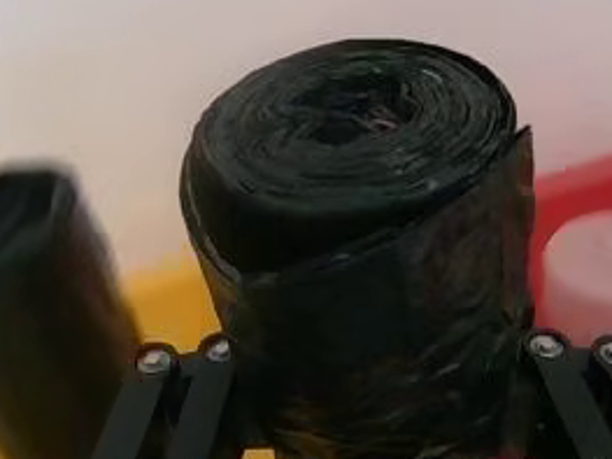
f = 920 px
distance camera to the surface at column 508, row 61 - 419 millimeters
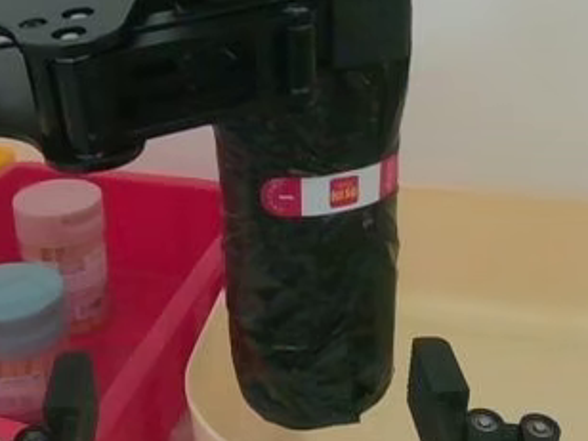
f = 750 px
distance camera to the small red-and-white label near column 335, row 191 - 169 millimeters
